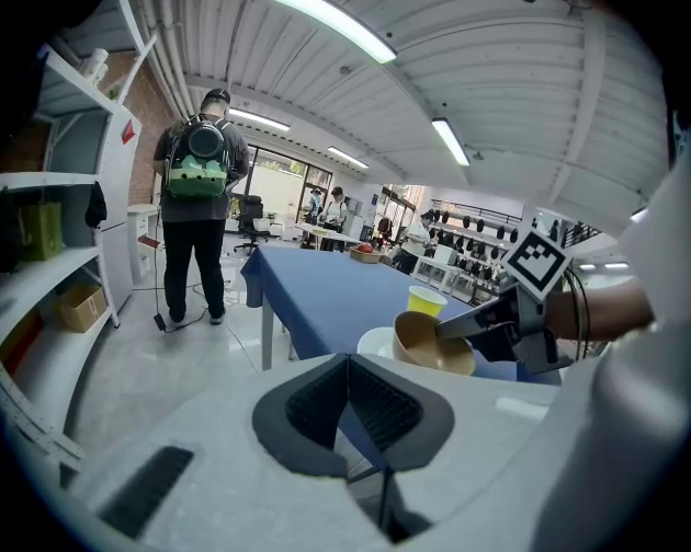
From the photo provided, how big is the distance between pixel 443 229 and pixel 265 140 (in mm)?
5081

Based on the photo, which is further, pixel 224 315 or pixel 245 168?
pixel 224 315

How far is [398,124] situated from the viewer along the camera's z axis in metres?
2.19

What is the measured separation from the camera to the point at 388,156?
356.5 centimetres

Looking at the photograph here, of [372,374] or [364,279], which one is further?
[364,279]

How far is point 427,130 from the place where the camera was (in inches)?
82.71

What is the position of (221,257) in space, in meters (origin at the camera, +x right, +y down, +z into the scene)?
(-2.018, -0.286, 2.317)

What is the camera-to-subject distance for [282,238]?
4.69 meters

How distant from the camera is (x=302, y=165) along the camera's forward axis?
4.54 metres

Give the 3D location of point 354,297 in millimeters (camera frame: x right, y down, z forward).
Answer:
(22, 51, 394)

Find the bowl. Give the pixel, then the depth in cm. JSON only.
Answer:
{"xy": [432, 346], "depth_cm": 20.7}

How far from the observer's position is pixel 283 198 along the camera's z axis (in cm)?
463.1

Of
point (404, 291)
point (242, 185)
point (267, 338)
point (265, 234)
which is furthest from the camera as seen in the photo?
point (242, 185)

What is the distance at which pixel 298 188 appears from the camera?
15.711ft

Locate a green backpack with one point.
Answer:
(199, 175)

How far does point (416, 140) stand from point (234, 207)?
4740 millimetres

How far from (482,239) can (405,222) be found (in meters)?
2.89

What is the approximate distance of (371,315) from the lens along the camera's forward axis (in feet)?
1.07

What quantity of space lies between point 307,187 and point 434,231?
403.4cm
